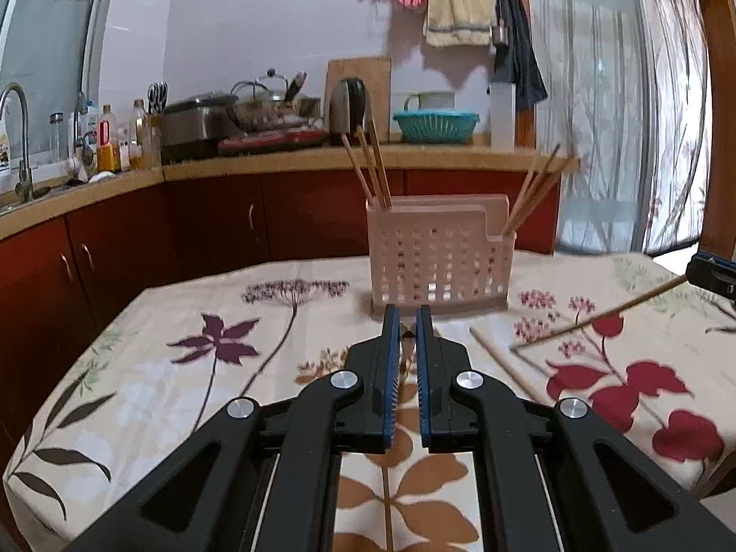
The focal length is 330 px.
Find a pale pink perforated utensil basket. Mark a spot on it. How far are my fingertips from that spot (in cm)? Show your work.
Where the fingertips would meet: pixel (407, 320), depth ≈ 13.1 cm
Pale pink perforated utensil basket: pixel (442, 254), depth ≈ 39.1 cm
Forward = object depth - fingertip depth = 39.1 - 13.1 = 26.0 cm
Right of the fingertips ≈ 4.1 cm
Down from the fingertips ≈ -1.1 cm
Distance = sqrt(forward^2 + right^2 + down^2) = sqrt(26.0^2 + 4.1^2 + (-1.1)^2) = 26.3 cm
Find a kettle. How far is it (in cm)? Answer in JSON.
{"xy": [349, 101], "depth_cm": 97.1}
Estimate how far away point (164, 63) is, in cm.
120.7
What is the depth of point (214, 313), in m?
0.409
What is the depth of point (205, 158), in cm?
93.9
